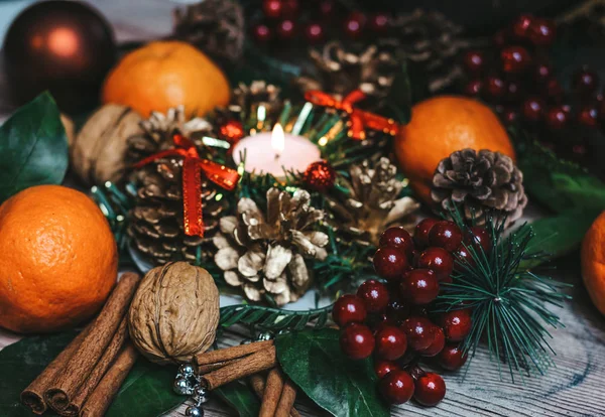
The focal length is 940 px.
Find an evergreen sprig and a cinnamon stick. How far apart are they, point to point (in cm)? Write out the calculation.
Evergreen sprig: pixel (506, 301), depth ~ 36.4 cm
Cinnamon stick: pixel (92, 344), depth ~ 36.7 cm
Gap across the image ~ 16.2 cm
Depth gap = 36.7 - 36.4 = 0.3 cm
Distance = sqrt(gap across the image**2 + depth gap**2) = sqrt(16.2**2 + 0.3**2) = 16.2 cm
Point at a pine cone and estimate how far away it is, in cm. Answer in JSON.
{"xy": [270, 246], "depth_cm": 39.4}
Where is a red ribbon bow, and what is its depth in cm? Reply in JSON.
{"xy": [195, 180], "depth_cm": 40.6}
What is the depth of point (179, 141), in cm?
43.1
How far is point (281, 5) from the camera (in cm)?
53.6
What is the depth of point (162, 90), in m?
0.480
